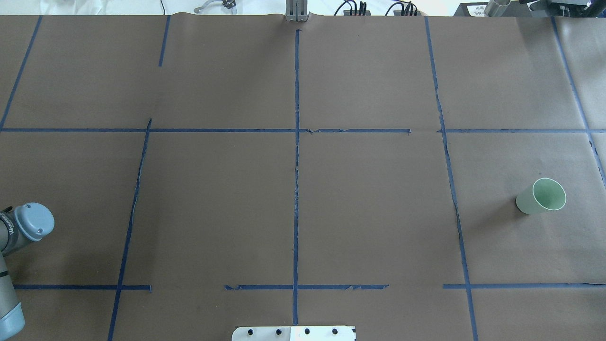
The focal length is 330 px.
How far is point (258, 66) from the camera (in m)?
0.97
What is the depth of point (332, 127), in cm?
89.9
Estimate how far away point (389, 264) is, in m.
0.77
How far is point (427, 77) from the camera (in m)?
0.97
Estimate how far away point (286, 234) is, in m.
0.80
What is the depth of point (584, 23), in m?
1.03
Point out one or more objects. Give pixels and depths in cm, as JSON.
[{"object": "green cup", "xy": [547, 193], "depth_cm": 79.7}, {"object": "silver metal cup", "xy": [494, 8], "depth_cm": 107.4}, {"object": "aluminium frame post", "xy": [296, 10], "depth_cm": 99.1}, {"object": "white pedestal column", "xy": [268, 333], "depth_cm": 70.8}]
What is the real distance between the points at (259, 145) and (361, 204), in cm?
31.0
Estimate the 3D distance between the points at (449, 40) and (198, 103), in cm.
77.4
